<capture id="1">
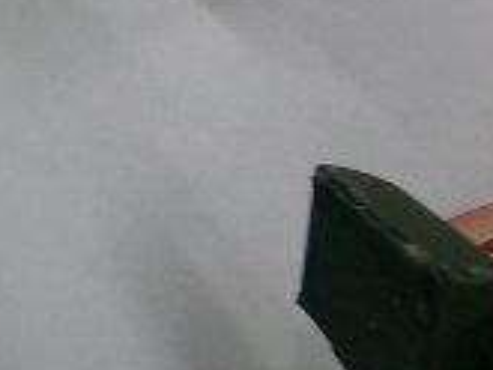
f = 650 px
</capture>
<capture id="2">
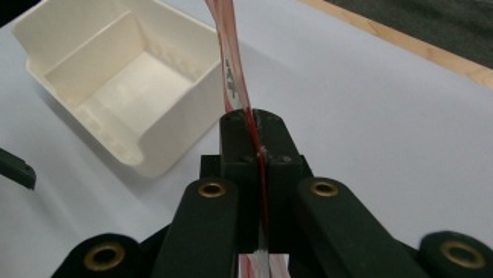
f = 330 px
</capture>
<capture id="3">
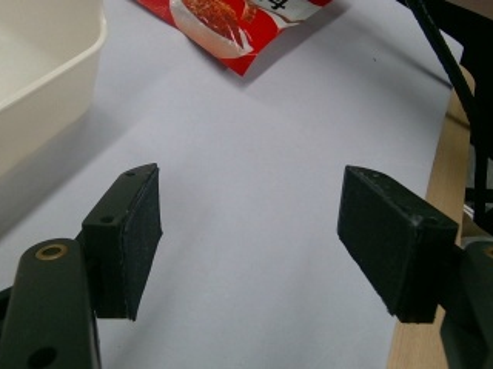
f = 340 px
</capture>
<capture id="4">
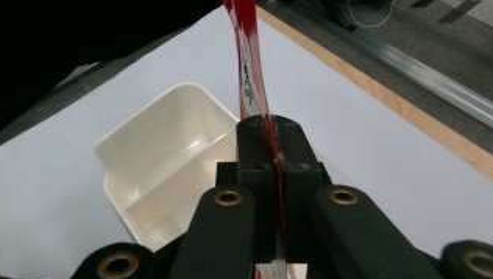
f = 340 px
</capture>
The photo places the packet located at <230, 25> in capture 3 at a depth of 9in.
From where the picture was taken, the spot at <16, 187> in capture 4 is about 17in away.
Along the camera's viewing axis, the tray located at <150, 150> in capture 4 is 15in out.
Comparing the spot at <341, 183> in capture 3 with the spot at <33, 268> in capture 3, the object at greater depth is the spot at <341, 183> in capture 3.
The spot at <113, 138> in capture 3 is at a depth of 7in.
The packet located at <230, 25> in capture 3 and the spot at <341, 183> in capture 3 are 5in apart.
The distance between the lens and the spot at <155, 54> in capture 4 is 21in.
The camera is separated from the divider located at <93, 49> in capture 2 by 14in.
